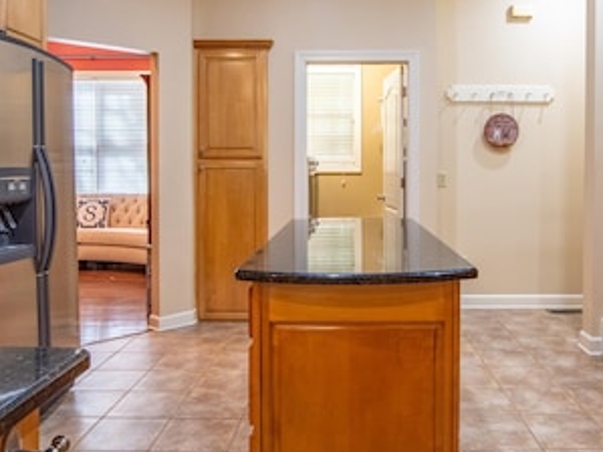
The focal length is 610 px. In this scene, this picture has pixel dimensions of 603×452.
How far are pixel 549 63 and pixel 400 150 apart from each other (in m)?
1.47

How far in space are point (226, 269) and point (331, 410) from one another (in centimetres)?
306

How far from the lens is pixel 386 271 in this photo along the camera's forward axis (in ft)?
5.84

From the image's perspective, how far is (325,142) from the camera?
6.52m

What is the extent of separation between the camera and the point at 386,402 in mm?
1846

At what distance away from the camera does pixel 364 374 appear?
6.05ft

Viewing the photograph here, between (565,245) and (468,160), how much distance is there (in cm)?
107

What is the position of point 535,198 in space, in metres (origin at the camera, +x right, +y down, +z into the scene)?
(1.95, -0.23, 4.93)

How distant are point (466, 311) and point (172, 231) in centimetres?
242

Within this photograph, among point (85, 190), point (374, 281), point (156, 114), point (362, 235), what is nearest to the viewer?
point (374, 281)

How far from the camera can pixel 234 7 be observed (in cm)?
469

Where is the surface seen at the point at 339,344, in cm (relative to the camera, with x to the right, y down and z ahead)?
(12, 34, 184)

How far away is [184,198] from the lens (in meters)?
4.71

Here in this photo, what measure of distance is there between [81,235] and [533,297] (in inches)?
186

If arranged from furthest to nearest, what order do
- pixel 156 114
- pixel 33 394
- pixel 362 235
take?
pixel 156 114 → pixel 362 235 → pixel 33 394

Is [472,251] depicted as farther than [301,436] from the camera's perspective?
Yes

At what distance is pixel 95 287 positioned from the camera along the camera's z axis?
6366 millimetres

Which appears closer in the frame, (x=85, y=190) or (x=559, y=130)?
(x=559, y=130)

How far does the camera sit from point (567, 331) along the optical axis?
4.35 metres

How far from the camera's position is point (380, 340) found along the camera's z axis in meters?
1.83

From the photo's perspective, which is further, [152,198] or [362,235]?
[152,198]

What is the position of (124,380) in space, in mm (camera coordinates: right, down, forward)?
(-986, 858, 3676)

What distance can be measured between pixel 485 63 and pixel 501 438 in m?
3.16
